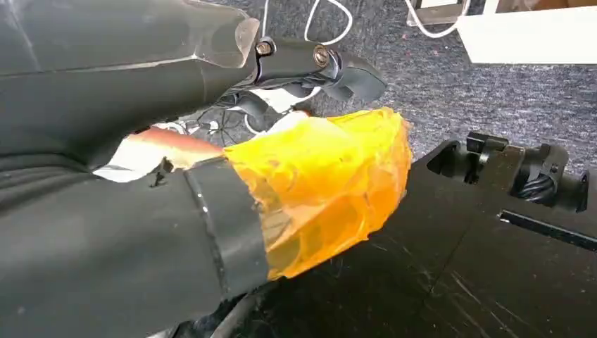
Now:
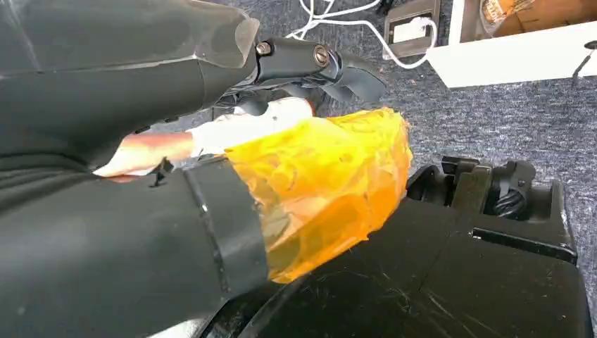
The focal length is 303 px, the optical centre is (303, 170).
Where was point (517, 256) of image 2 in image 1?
[551, 245]
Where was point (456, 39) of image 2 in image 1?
[491, 10]
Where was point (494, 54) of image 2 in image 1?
[531, 30]
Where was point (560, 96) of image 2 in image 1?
[591, 83]
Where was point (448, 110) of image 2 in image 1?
[468, 87]
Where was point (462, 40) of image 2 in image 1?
[498, 10]
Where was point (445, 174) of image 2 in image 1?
[468, 152]
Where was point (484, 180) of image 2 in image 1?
[516, 161]
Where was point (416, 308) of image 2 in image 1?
[439, 289]
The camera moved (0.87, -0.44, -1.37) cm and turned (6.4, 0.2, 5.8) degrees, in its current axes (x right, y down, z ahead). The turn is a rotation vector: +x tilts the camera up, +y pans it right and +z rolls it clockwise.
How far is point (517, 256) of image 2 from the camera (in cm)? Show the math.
Match in image 1: (551, 245)
Lens distortion: small
With the camera's turn undone = (551, 245) rotated by (-6.4, -0.2, -5.8) degrees = (565, 255)
Parallax in x = 565 − 517 = 48 px
Pixels from centre = 565 − 303 = 262 px
Depth = (focal length × move right − pixels from centre × move ahead) ÷ parallax = (303 × 0.87 − 262 × (-1.37)) ÷ 48 = (263.61 − (-358.94)) ÷ 48 = 622.55 ÷ 48 = 13.0 cm
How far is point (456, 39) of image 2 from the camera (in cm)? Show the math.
Match in image 1: (491, 10)
Lens distortion: small
With the camera's turn undone = (491, 10) rotated by (-6.4, -0.2, -5.8) degrees = (465, 35)
Parallax in x = 465 − 456 = 9 px, too small to triangulate
Depth by eye ≈ 51.3 cm
